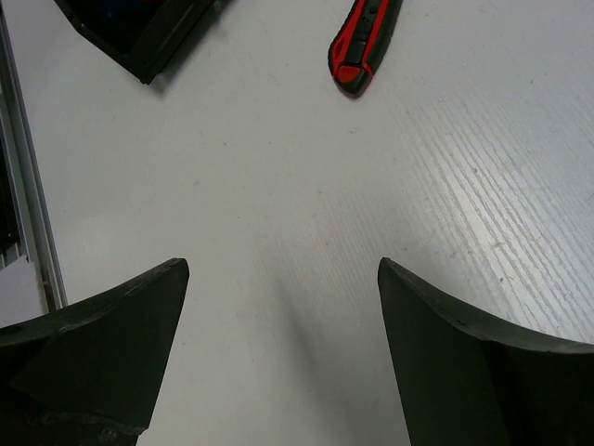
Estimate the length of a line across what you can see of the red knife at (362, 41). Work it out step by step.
Physical size ~ 3.7 cm
Opposite edges: (341, 31), (384, 52)
Apparent size = sqrt((384 - 341)**2 + (52 - 31)**2) = 48 px
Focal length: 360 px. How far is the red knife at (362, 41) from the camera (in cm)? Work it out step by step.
Distance = focal length * physical size / apparent size = 360 * 3.7 / 48 = 27.8 cm
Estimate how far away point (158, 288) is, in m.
0.120
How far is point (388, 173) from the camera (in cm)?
26.3
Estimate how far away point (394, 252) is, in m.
0.255
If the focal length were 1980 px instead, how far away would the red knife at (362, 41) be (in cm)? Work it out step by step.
Distance = focal length * physical size / apparent size = 1980 * 3.7 / 48 = 152.6 cm
